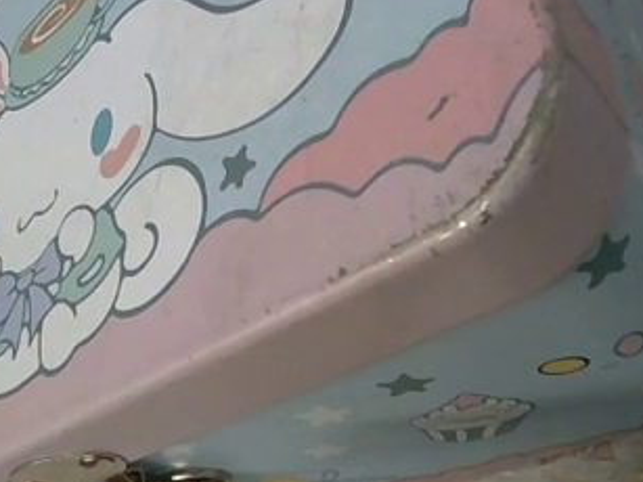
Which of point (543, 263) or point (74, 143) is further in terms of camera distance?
point (74, 143)

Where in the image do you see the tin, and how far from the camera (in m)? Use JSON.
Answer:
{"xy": [248, 183], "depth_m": 0.088}

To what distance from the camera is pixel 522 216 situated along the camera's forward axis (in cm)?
6.7

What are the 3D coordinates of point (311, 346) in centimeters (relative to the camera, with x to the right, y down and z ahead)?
(-0.1, 1.1, 8.2)

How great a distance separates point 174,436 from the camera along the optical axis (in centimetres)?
10.1

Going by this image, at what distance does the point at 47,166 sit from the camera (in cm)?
12.6

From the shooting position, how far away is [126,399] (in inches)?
3.60

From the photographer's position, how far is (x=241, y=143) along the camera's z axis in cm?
9.1

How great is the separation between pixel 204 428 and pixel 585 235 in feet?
0.172

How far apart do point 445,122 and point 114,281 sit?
0.049m

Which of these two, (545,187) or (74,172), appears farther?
(74,172)

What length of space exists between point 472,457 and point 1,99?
0.343ft

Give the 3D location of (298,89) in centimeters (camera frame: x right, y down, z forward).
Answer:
(-0.2, -1.6, 8.7)

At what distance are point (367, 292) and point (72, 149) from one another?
6.6 cm

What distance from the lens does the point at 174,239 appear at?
3.71 inches

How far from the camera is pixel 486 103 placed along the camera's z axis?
2.72 inches

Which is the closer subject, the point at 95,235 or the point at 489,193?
the point at 489,193

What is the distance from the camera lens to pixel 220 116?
96 mm
